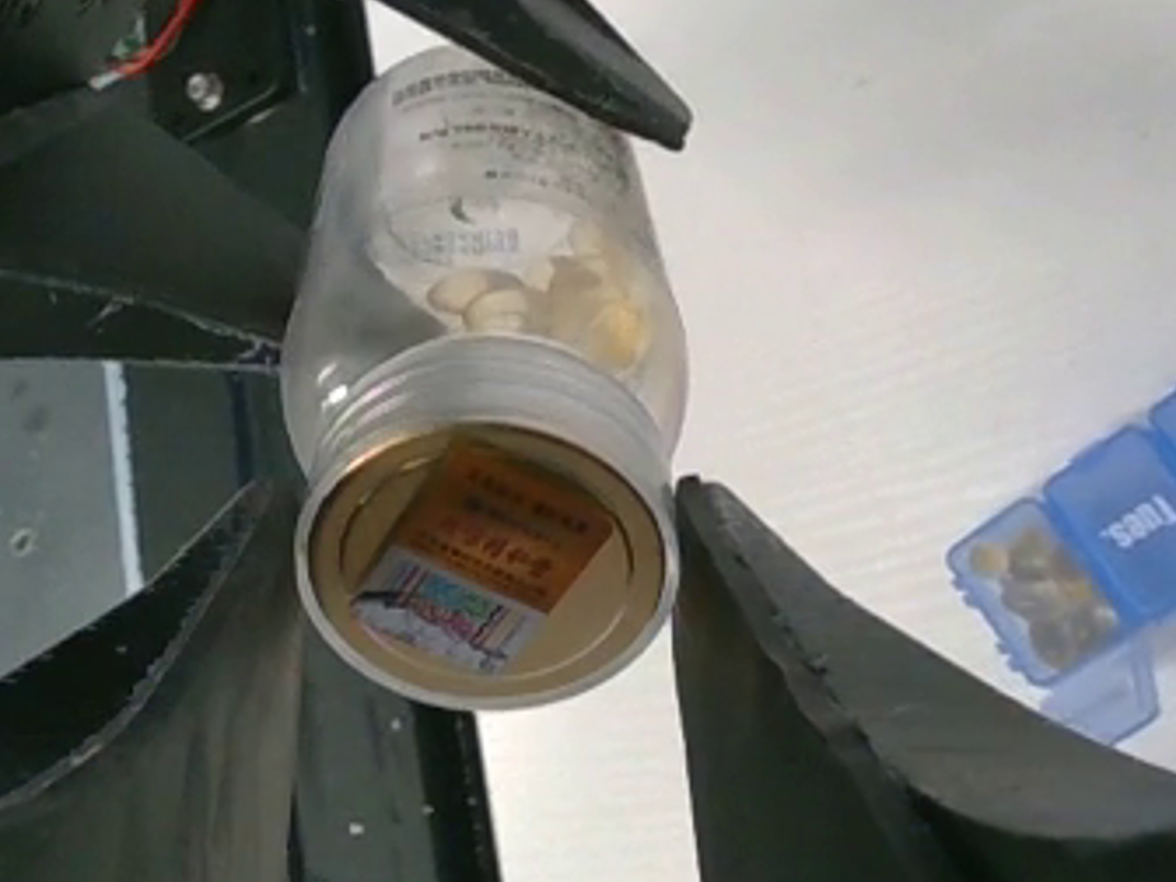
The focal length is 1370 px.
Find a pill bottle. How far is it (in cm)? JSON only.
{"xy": [484, 337], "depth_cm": 14.3}
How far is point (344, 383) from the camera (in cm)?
16.1
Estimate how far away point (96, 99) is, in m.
0.219
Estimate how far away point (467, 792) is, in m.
0.429
